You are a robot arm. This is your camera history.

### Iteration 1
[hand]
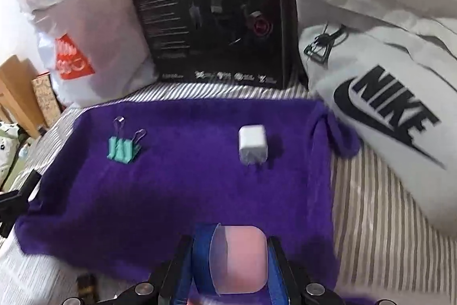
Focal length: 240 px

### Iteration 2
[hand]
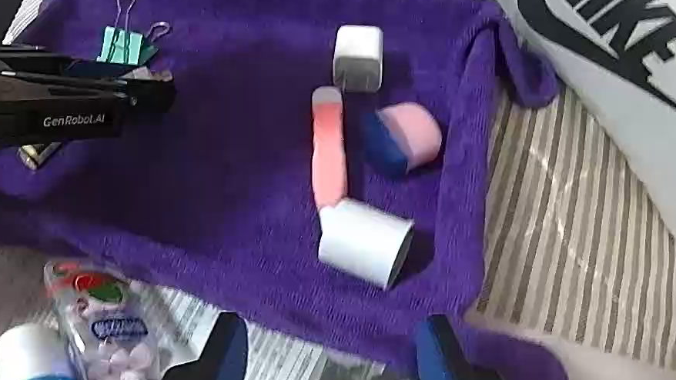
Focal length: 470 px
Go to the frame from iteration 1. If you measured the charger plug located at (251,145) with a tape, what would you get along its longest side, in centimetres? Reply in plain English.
The overall length of the charger plug located at (251,145) works out to 4.1 cm.
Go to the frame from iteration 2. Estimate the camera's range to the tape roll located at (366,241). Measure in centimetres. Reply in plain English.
Measured from the camera, the tape roll located at (366,241) is 18.1 cm away.
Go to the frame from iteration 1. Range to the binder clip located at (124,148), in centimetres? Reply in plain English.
From where the picture was taken, the binder clip located at (124,148) is about 27.7 cm away.
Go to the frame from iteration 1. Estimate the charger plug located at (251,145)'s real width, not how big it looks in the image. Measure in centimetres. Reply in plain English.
The breadth of the charger plug located at (251,145) is about 2.8 cm.
